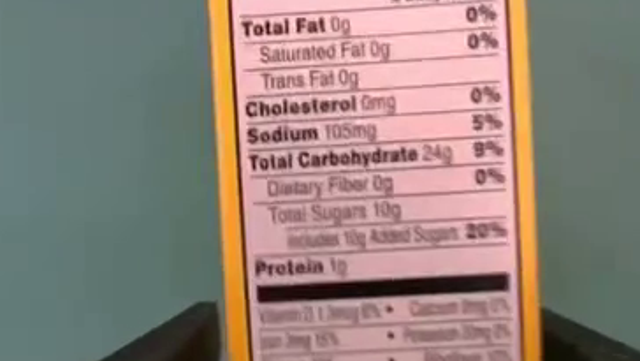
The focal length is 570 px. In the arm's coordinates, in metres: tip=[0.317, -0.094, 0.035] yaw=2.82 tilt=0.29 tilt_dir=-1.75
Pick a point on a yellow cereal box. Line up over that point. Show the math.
Yellow cereal box: pixel (373, 206)
Where the gripper would land: (366, 327)
Gap right in the picture ≈ 0.001 m
Gap up in the picture ≈ 0.023 m
Picture right, in the arm's axes = (cos(yaw), sin(yaw)) = (cos(2.82), sin(2.82)) = (-0.949, 0.316)
Picture up, in the arm's axes = (-sin(yaw), cos(yaw)) = (-0.316, -0.949)
Move = gap right × picture right + gap up × picture up = 0.001 × (-0.949, 0.316) + 0.023 × (-0.316, -0.949) = (-0.008, -0.022) m
New position = tip + move = (0.317, -0.094) + (-0.008, -0.022) = (0.309, -0.116) m
Length of the move = √((-0.008)² + (-0.022)²) = 0.023 m
Lined up already (within 0.02 m)? 0.023 ≥ 0.02, so no
